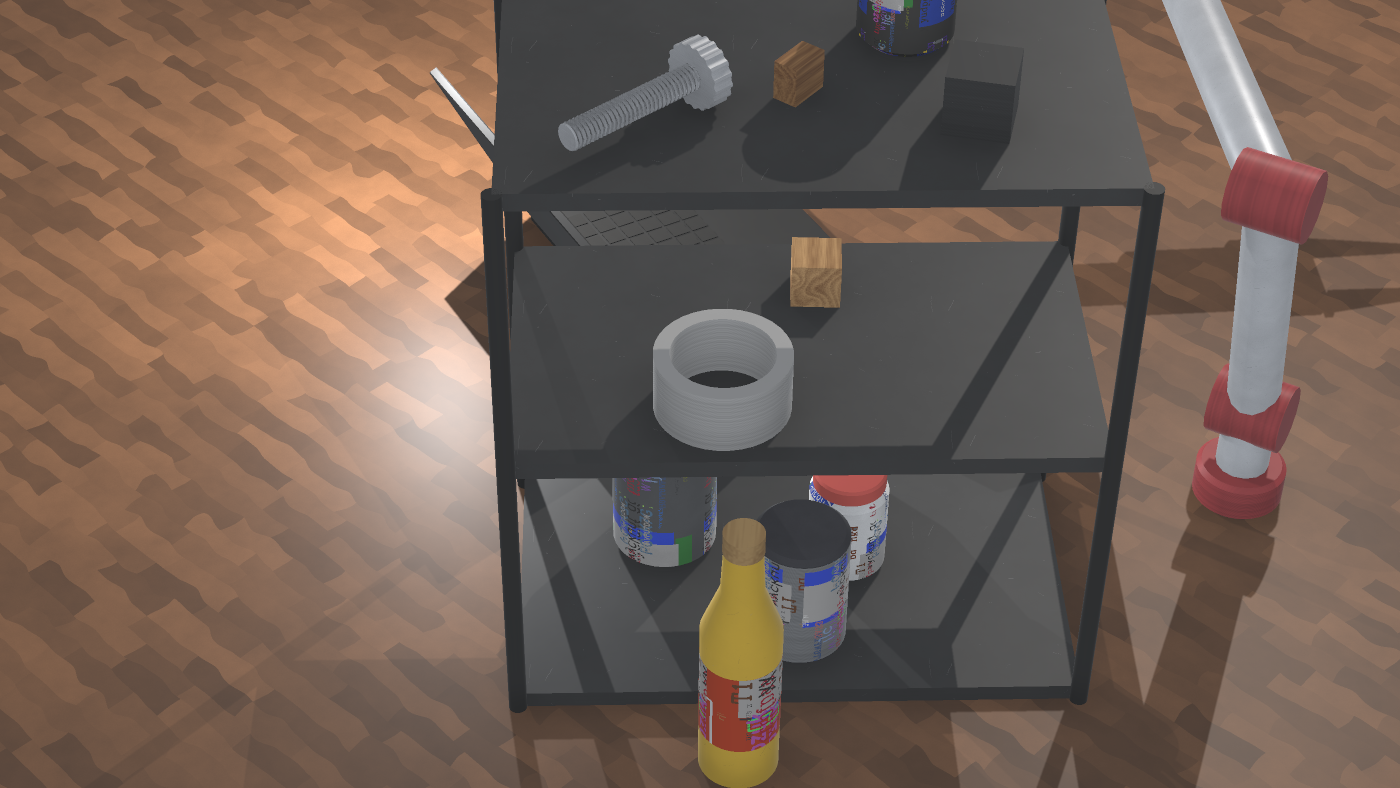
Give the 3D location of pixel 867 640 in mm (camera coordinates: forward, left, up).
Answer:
(2041, -129, -190)

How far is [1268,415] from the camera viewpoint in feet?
6.894

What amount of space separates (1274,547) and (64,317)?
107.1cm

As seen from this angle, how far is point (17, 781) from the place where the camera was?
6.377 ft

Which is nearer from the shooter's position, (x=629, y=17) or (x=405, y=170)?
(x=629, y=17)

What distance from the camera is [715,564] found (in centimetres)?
210.3

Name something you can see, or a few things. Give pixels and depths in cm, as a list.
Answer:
- bottle (740, 666): 186.0 cm

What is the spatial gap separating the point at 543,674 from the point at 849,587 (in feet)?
0.839

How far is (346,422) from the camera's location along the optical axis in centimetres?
225.0

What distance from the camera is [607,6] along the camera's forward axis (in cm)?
186.2

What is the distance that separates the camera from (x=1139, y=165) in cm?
172.2

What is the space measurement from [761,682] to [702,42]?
18.05 inches

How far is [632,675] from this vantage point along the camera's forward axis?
201.1cm

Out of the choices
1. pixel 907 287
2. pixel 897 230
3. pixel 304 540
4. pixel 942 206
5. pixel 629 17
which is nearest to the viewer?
pixel 942 206

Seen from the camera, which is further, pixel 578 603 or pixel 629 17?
pixel 578 603

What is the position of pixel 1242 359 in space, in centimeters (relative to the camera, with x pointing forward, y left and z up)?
(206.0, -42.3, 2.7)

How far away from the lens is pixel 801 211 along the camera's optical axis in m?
2.464

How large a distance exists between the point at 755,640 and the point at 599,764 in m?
0.188
